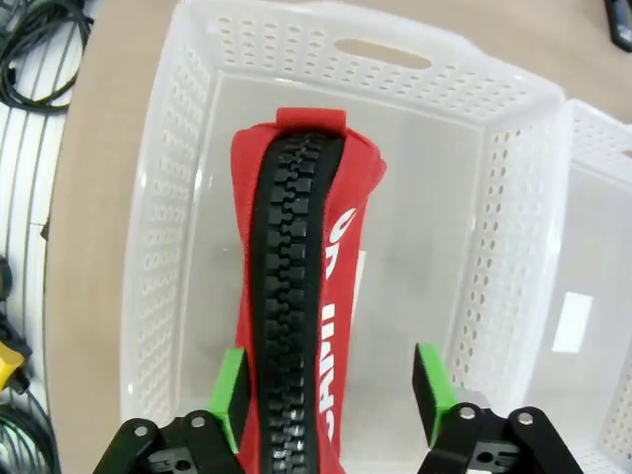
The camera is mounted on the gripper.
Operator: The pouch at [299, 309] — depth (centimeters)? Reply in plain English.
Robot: Depth: 14.0 centimeters.
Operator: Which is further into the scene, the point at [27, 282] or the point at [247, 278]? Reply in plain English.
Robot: Probably the point at [27, 282].
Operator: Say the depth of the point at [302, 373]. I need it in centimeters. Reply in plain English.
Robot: Depth: 14.2 centimeters.
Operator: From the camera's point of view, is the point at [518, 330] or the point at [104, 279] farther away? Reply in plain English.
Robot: It's the point at [104, 279].
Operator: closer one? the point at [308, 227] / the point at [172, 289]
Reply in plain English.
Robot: Should be the point at [308, 227].
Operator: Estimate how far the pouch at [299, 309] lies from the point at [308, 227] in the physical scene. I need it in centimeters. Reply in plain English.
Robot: roughly 3.0 centimeters
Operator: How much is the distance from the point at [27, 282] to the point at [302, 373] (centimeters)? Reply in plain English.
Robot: About 38.2 centimeters.
